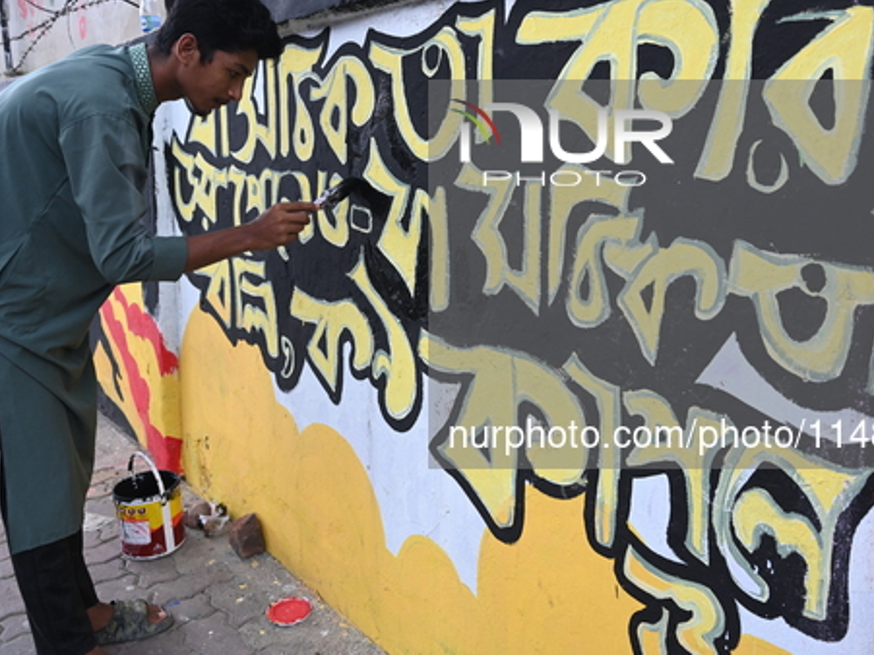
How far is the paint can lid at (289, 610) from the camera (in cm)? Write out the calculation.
Edge pixels: (267, 618), (312, 604)
Physical size ≈ 18.1 cm
Size in pixels = sqrt((312 - 267)^2 + (618 - 604)^2) = 47 px
Focal length ≈ 780 px
Distance = focal length * physical size / size in pixels = 780 * 18.1 / 47 = 300.4 cm
